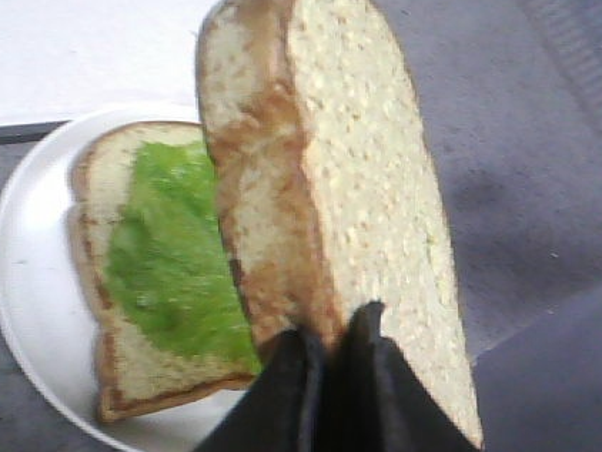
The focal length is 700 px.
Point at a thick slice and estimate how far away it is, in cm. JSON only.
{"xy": [150, 365], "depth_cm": 29.4}
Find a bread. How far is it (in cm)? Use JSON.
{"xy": [334, 221], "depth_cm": 12.4}
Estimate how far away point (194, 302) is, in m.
0.31
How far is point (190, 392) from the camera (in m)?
0.30
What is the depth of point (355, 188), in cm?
13.6
